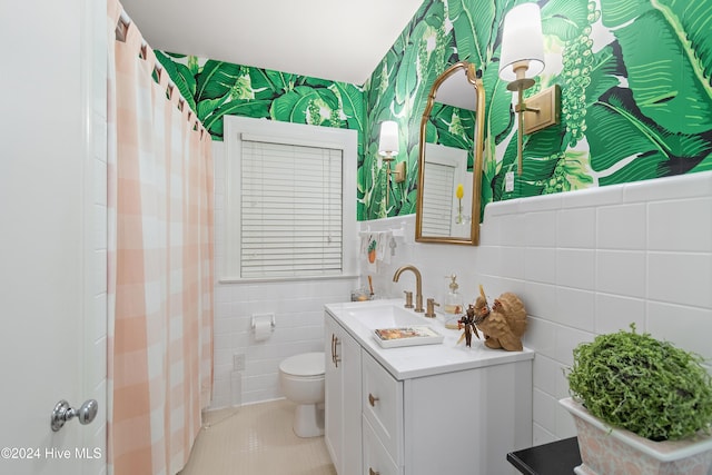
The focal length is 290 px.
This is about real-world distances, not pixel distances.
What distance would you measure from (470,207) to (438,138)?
446 millimetres

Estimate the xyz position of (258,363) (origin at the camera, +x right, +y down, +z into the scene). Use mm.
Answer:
(-777, 1004, 2355)

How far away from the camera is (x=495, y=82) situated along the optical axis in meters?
1.20

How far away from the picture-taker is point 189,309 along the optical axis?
1630 mm

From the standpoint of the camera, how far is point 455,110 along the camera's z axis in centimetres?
140

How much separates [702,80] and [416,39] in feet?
4.75

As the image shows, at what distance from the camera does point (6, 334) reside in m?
0.52

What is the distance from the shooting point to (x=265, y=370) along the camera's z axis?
2369mm

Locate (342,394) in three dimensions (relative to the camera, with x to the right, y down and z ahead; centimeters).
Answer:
(-7, 75, 141)

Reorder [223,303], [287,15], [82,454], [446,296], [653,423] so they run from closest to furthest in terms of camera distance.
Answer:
[653,423] → [82,454] → [446,296] → [287,15] → [223,303]

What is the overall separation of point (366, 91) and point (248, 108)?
39.2 inches

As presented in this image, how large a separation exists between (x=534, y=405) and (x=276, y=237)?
1985 millimetres

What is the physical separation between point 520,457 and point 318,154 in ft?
7.59

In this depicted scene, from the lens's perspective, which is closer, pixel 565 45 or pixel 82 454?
pixel 82 454

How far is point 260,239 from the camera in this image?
7.83 feet

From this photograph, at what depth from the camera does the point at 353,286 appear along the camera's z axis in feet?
8.51

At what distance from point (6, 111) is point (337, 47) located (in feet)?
6.50

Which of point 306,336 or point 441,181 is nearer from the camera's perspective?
point 441,181

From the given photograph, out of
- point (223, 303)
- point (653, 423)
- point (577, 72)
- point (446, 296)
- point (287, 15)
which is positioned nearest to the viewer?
point (653, 423)

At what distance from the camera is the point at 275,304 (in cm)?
239

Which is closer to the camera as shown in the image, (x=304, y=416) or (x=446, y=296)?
(x=446, y=296)

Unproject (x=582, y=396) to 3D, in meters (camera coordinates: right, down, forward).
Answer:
(0.40, 0.28, 0.53)

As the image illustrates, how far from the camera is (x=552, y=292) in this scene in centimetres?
94
